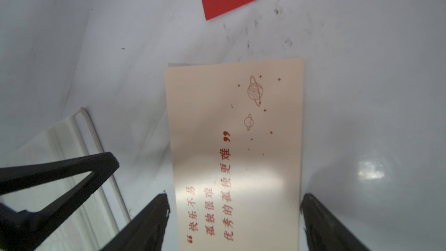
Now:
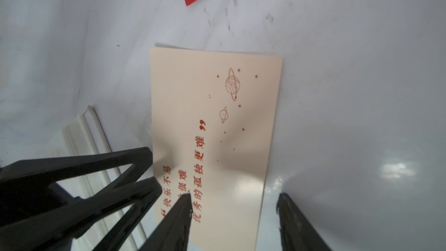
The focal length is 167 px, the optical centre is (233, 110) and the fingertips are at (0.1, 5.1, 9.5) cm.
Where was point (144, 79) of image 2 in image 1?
[151, 85]
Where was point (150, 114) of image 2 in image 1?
[159, 124]
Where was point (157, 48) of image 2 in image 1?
[171, 68]
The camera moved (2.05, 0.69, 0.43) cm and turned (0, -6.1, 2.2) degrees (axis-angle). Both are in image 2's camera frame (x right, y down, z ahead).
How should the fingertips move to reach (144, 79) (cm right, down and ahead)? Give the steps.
Match in image 1: (151, 85)
Lens distortion: small
With the camera's turn undone = (151, 85) rotated by (0, 6.1, -2.2) degrees = (171, 89)
Disparity in x = 171 - 144 = 27 px
Pixels from centre = 171 - 233 = -62 px
Depth = (focal length × move right - pixels from centre × move ahead) / disparity = (167 × 2.05 - (-62) × 0.43) / 27 = (342.35 - (-26.66)) / 27 = 369.01 / 27 = 13.7 cm
Right of the camera ≈ -7.3 cm
Down from the camera ≈ -2.3 cm
Offset = (right, down, depth) - fingertips = (-7.3, -2.3, 13.7) - (0.1, 5.1, 9.5) = (-7.4, -7.4, 4.2) cm
Would the fingertips close on that exact spot? no
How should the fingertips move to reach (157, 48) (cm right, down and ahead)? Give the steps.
Match in image 1: (171, 68)
Lens distortion: small
With the camera's turn undone = (171, 68) rotated by (0, 6.1, -2.2) degrees = (189, 71)
Disparity in x = 189 - 157 = 32 px
Pixels from centre = 189 - 233 = -44 px
Depth = (focal length × move right - pixels from centre × move ahead) / disparity = (167 × 2.05 - (-44) × 0.43) / 32 = (342.35 - (-18.92)) / 32 = 361.27 / 32 = 11.3 cm
Right of the camera ≈ -5.2 cm
Down from the camera ≈ -3.9 cm
Offset = (right, down, depth) - fingertips = (-5.2, -3.9, 11.3) - (0.1, 5.1, 9.5) = (-5.3, -9.0, 1.8) cm
Would the fingertips close on that exact spot? no
